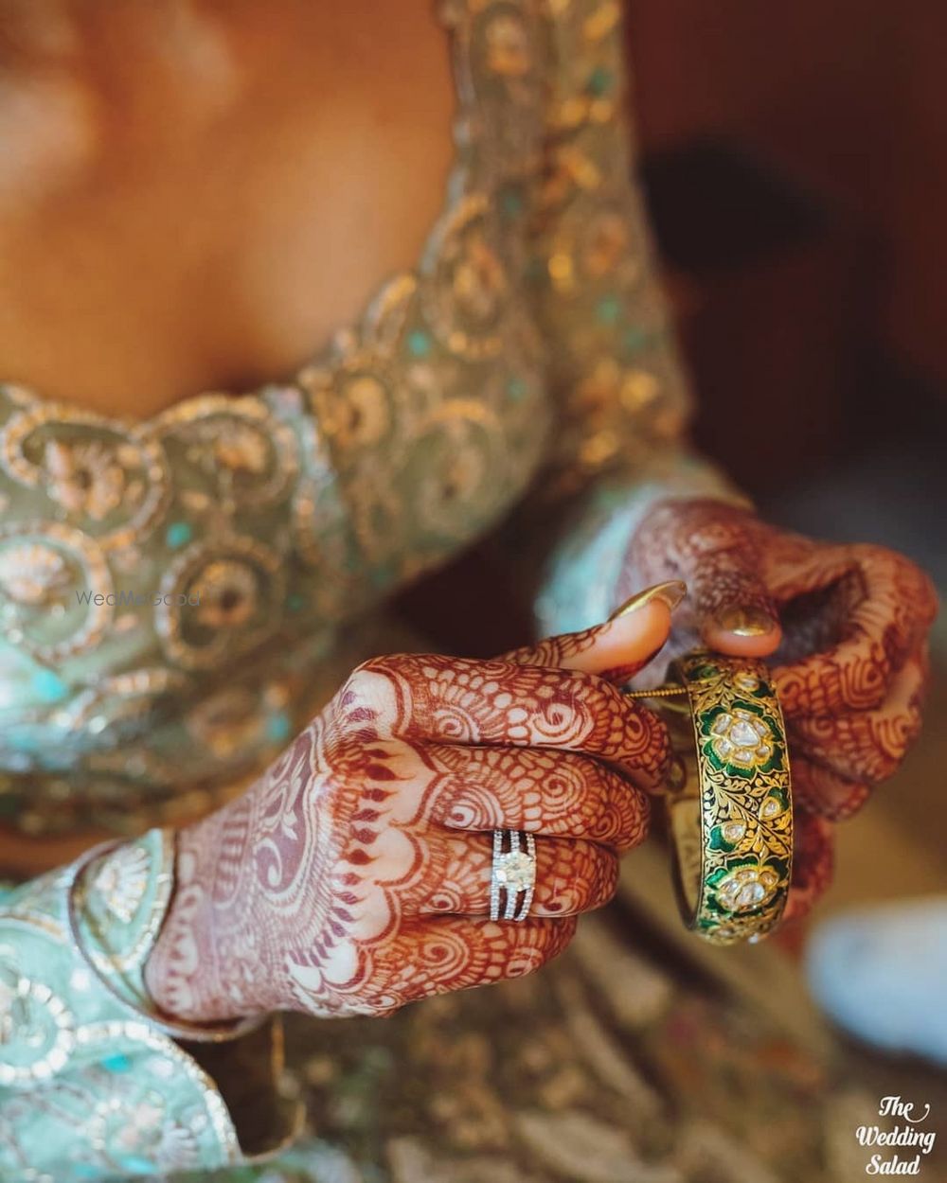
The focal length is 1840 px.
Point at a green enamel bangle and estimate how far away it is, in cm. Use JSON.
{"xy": [732, 801], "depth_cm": 41.6}
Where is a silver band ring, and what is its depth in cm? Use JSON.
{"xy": [512, 874], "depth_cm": 40.9}
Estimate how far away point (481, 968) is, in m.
0.415
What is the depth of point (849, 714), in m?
0.465
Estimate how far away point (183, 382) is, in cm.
48.5
